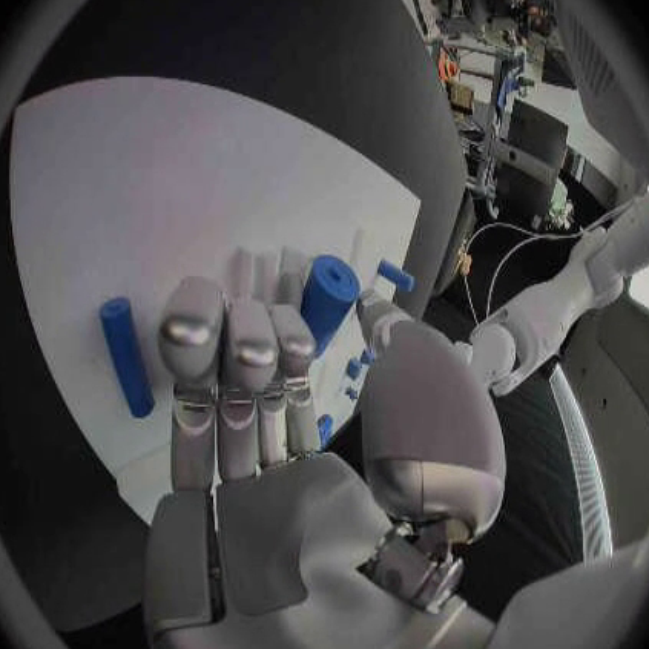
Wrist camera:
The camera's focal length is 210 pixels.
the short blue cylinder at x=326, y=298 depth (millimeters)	126
